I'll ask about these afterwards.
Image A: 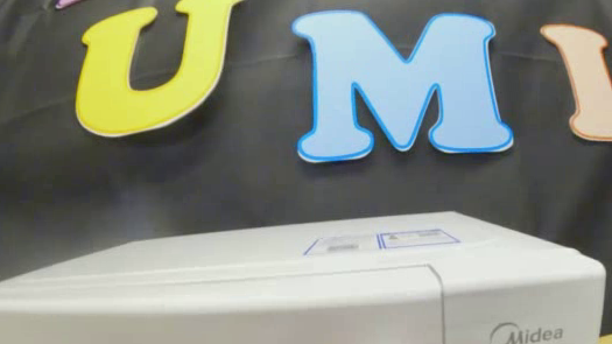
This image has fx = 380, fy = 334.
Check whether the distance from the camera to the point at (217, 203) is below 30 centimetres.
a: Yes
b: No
b
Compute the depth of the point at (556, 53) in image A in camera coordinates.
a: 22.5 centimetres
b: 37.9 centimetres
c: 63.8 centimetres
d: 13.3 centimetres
c
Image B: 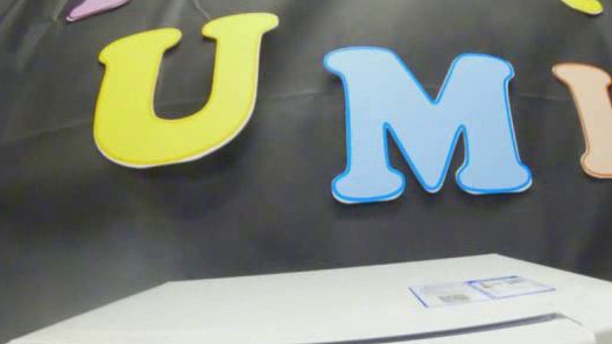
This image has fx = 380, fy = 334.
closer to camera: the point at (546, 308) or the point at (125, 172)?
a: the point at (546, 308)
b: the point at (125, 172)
a
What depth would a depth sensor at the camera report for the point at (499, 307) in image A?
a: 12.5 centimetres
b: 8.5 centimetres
a
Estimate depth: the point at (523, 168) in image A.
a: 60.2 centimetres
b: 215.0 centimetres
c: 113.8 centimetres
a
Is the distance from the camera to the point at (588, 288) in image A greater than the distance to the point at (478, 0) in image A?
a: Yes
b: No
b
